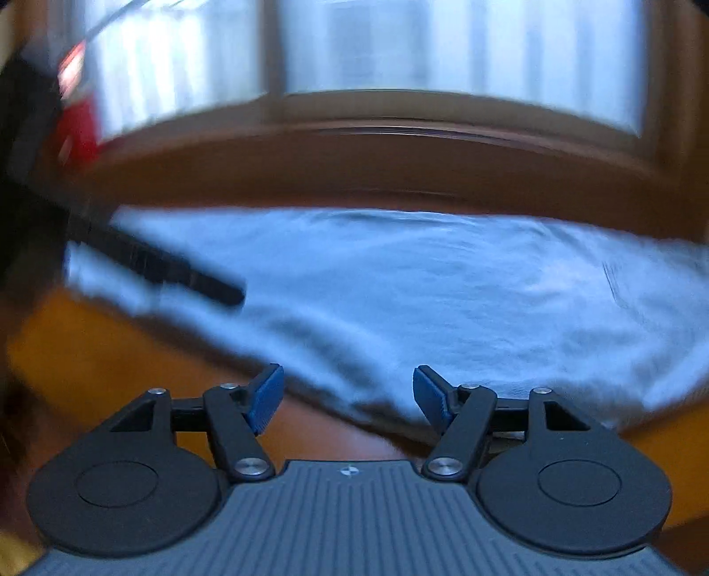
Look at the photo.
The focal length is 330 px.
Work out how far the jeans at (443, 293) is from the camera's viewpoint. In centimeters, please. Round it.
Around 22 centimeters

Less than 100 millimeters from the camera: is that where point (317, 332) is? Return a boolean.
False

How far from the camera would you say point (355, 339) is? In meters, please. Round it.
Around 0.19 meters

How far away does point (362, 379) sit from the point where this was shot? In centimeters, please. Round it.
Around 17 centimeters

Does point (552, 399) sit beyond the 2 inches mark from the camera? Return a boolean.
True

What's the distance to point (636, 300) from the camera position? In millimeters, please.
Around 189 millimeters

